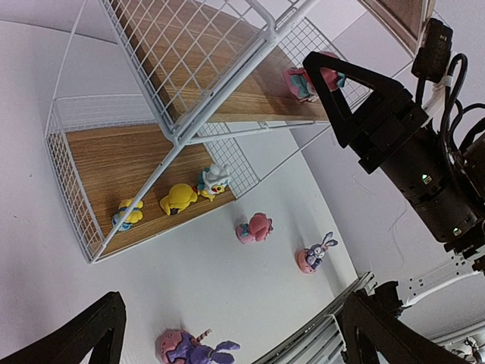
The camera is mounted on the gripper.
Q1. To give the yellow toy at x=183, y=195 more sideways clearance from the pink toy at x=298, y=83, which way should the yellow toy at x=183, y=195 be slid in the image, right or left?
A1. left

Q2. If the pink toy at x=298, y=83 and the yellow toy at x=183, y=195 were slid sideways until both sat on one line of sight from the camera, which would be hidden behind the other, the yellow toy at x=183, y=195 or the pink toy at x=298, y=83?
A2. the yellow toy

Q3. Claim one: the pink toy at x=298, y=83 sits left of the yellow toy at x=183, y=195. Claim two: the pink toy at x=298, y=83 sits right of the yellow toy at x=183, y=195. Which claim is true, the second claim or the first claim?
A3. the second claim

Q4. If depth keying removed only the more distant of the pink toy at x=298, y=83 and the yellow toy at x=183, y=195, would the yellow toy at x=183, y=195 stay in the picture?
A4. no

